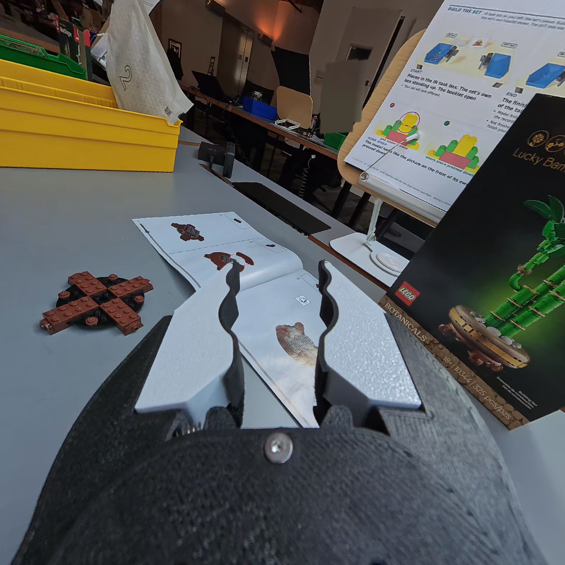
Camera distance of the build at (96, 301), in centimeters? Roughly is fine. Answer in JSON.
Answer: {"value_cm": 21}
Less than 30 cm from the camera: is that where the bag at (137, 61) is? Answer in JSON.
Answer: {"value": false}
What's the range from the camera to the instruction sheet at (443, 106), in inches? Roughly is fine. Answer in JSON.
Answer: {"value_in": 13}
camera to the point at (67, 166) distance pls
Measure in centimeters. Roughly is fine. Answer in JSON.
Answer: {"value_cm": 39}
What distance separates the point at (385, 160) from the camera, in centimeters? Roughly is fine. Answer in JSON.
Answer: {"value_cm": 37}
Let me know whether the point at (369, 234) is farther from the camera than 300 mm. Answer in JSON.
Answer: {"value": true}
